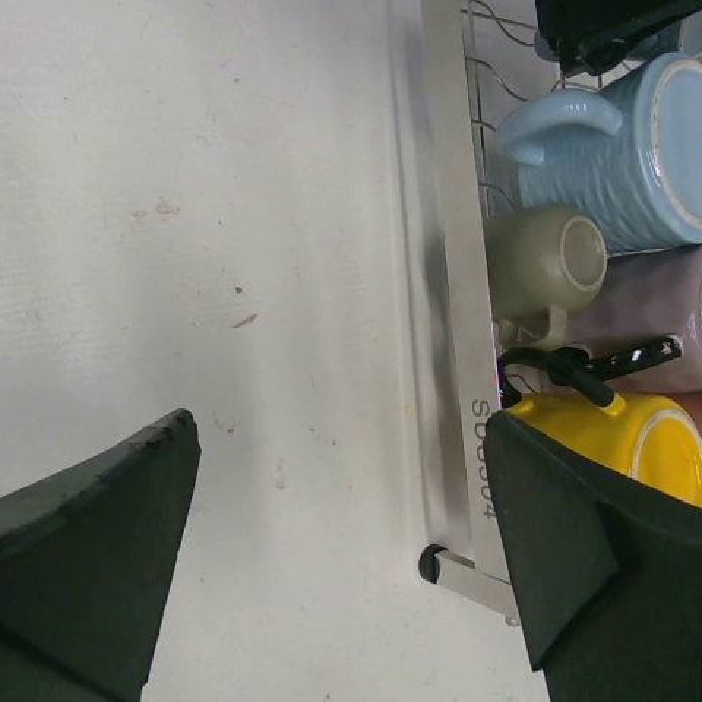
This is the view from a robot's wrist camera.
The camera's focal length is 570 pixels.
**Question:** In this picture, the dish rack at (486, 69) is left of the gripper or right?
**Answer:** right

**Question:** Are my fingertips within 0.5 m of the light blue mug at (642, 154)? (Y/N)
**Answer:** Y.

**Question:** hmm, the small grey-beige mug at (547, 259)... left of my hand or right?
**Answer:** right

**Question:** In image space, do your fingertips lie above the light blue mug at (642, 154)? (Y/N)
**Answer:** N.

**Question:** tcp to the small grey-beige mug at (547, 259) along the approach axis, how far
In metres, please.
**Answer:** 0.138

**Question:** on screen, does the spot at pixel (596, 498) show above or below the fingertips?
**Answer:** Below.

